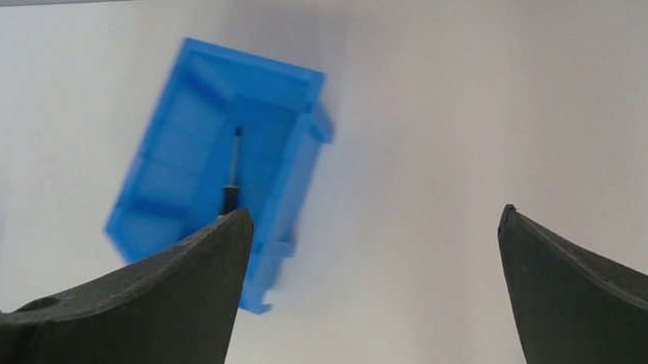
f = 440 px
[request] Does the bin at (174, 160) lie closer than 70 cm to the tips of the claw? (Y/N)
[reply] Y
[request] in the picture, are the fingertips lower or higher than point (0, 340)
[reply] The fingertips are higher in the picture.
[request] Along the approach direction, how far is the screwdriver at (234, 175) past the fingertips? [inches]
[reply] About 9.3 in.
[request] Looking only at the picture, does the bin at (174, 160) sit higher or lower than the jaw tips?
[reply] The bin at (174, 160) is higher in the picture.
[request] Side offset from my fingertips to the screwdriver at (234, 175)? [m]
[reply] From here, 0.168 m left.
